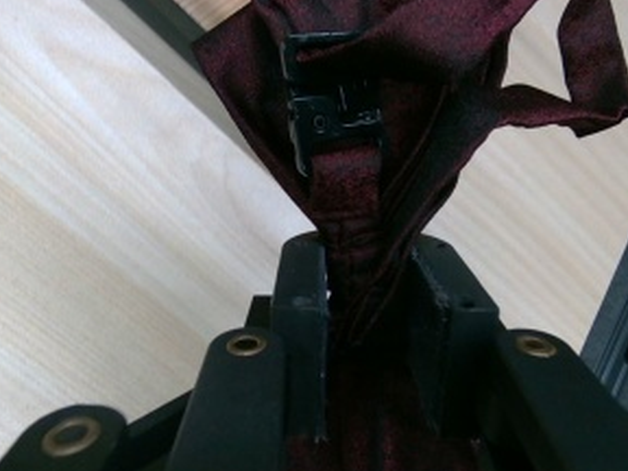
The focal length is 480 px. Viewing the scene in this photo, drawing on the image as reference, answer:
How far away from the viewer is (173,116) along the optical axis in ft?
0.710

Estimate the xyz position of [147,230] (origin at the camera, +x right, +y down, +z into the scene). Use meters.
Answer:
(-0.071, -0.002, 0.202)

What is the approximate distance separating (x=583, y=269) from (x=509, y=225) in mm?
58

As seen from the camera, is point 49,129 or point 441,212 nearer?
point 49,129

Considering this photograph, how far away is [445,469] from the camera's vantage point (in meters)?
0.089

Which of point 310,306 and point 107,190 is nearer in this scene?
point 310,306

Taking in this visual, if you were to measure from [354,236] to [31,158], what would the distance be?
0.160 meters

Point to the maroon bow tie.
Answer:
(428, 79)

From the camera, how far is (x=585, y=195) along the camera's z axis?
0.295 metres

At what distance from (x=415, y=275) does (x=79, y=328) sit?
149mm

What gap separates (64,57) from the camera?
0.677 feet

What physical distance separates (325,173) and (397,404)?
0.158ft

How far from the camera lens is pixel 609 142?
313 mm

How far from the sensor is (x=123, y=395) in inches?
7.28

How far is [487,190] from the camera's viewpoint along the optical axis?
0.269 metres

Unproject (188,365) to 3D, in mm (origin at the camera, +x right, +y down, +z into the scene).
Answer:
(-52, 54, 196)

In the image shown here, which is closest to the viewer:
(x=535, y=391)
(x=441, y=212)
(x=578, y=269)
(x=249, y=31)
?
(x=535, y=391)

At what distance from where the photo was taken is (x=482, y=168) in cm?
27.1
